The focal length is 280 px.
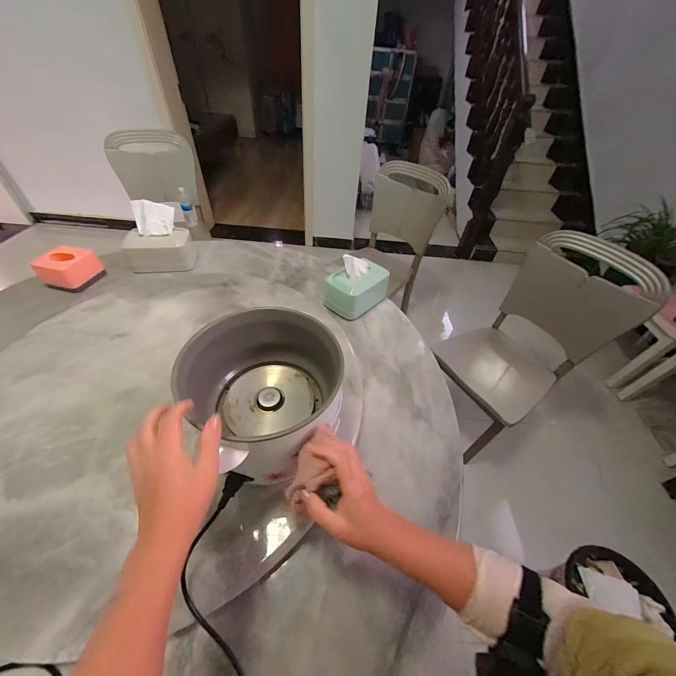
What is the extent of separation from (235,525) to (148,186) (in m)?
1.81

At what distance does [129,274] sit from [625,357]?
8.637 ft

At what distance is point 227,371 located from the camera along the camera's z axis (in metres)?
0.47

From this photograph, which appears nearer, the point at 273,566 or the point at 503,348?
the point at 273,566

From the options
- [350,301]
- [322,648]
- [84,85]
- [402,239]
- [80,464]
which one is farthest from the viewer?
[84,85]

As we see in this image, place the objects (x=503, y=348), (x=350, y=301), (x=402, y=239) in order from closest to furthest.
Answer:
(x=350, y=301) < (x=503, y=348) < (x=402, y=239)

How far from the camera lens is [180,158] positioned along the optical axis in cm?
152.2

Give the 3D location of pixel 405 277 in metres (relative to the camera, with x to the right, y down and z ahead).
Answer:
(0.384, -0.345, 1.624)

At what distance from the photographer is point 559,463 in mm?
1452

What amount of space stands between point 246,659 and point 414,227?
1.54m

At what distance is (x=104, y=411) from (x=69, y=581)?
252 mm

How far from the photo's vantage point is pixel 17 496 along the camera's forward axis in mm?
428

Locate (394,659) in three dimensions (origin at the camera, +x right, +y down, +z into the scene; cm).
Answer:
(7.2, 40.9, 36.3)

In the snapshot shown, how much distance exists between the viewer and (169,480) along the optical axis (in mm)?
249

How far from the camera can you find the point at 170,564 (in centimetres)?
22.4

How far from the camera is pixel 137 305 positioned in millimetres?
714

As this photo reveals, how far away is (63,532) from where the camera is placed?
1.320 feet

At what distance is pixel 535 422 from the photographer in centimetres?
139.1

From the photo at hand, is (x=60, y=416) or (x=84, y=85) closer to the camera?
(x=60, y=416)

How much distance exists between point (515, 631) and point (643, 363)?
212.6 centimetres

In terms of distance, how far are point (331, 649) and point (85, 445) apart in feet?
1.60

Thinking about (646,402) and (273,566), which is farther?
(646,402)

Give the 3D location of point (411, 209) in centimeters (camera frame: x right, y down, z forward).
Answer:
(36.6, -63.9, 141.5)
